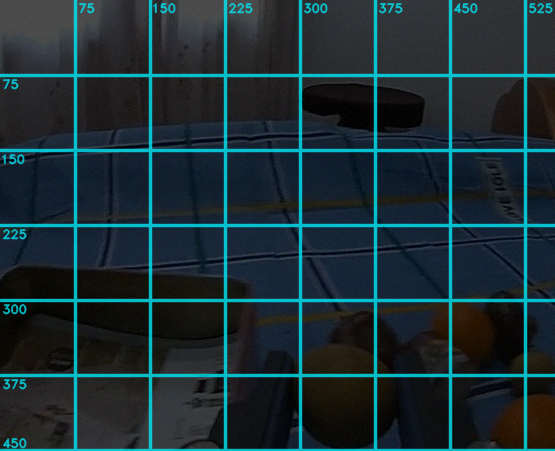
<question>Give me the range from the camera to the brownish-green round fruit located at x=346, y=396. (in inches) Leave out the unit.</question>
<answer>3.9</answer>
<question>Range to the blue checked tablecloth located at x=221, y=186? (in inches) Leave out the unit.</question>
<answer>16.5</answer>
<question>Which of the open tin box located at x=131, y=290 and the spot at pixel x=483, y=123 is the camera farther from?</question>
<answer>spot at pixel x=483, y=123</answer>
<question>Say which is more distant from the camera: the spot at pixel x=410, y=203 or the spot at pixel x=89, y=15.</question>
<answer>spot at pixel x=89, y=15</answer>
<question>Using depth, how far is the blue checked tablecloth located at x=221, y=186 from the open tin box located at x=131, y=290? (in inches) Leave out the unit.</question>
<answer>7.6</answer>
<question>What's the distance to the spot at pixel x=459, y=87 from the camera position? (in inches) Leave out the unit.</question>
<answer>91.1</answer>
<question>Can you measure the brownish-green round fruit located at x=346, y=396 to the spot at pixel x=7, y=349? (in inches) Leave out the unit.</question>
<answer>8.7</answer>
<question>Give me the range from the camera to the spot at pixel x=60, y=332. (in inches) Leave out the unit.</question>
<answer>9.7</answer>
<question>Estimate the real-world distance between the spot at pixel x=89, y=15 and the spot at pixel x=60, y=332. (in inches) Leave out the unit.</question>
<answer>49.8</answer>
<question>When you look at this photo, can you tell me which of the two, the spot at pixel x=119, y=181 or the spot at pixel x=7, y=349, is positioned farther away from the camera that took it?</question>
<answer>spot at pixel x=119, y=181</answer>
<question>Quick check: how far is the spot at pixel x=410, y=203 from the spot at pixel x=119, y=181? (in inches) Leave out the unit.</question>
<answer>10.8</answer>
